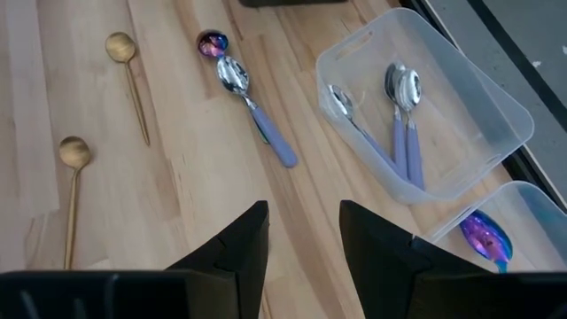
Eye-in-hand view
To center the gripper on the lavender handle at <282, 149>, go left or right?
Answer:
Easy: left.
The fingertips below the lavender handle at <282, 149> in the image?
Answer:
Yes.
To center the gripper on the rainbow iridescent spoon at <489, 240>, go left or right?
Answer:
Easy: right.
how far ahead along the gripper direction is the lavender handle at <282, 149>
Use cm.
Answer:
24.0cm in the pointing direction.
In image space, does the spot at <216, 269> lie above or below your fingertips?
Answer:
In the camera image, the spot at <216, 269> is below the fingertips.
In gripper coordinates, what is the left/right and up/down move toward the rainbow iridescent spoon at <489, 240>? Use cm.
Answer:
Shift 21.2cm to the right and 13.0cm down.
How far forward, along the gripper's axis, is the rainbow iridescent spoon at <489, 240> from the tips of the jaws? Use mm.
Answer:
The rainbow iridescent spoon at <489, 240>: 158mm.
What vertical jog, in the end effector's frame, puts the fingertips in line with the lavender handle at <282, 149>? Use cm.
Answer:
It's 5.5cm down.
